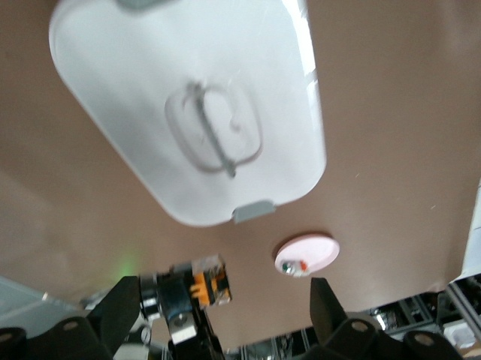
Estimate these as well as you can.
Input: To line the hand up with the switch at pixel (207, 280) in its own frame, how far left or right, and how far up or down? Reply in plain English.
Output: Move the gripper 0.7 inches left and 0.9 inches down.
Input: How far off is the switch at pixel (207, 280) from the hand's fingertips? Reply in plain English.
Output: Close to 2.9 inches.
